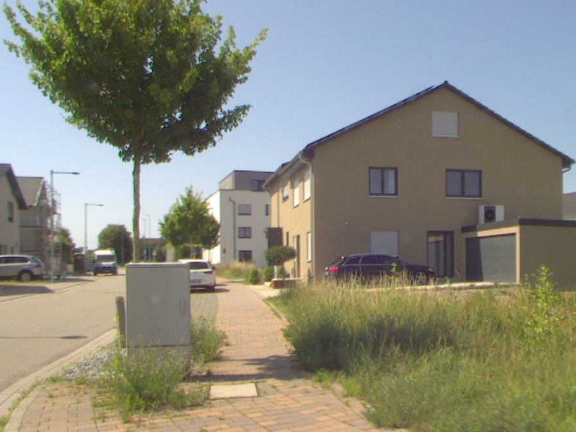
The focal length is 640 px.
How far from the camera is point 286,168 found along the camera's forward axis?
33.7 meters

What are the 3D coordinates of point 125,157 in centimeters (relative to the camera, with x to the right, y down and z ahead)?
(-231, -81, 954)

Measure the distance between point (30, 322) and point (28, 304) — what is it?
6001 millimetres

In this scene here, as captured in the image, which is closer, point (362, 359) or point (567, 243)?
point (362, 359)

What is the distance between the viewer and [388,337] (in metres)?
8.43

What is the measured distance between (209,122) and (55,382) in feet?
13.1

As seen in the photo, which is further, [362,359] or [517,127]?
[517,127]

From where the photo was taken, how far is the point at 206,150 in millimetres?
10069

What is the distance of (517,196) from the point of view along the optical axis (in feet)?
101

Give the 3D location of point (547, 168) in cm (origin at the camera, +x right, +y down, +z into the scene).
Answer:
(1304, -234, 3107)

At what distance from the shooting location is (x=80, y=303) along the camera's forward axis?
22.2 meters

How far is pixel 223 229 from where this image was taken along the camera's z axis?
81.3 m

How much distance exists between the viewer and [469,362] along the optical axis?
6819mm

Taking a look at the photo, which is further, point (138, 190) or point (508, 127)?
point (508, 127)

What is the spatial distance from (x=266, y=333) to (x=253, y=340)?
36.8 inches

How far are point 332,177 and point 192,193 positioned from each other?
14284mm

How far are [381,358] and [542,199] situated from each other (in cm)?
2652

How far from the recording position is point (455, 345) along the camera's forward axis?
7792 mm

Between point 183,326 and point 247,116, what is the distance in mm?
3459

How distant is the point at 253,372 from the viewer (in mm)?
8173

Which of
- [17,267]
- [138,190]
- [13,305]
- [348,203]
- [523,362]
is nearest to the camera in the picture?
[523,362]

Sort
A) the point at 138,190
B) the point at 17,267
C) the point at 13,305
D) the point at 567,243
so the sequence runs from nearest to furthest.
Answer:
the point at 138,190 → the point at 13,305 → the point at 567,243 → the point at 17,267

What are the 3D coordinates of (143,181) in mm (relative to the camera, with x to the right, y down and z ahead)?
(-2125, -480, 9801)
